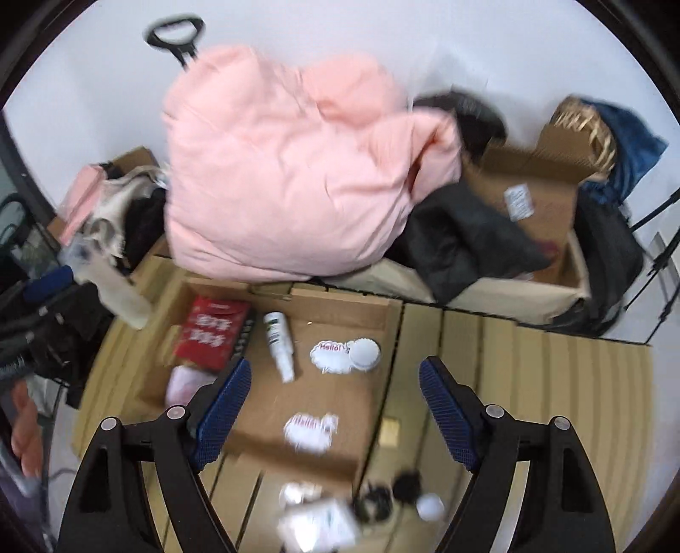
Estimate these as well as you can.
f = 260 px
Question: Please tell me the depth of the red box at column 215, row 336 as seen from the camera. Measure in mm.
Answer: around 336 mm

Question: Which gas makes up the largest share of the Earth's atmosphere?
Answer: Nitrogen

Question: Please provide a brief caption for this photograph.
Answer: Gripper above a cardboard box of small items

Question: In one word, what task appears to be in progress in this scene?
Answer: Sorting

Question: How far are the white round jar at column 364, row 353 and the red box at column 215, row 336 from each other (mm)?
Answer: around 207 mm

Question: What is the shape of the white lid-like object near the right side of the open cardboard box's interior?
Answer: Round

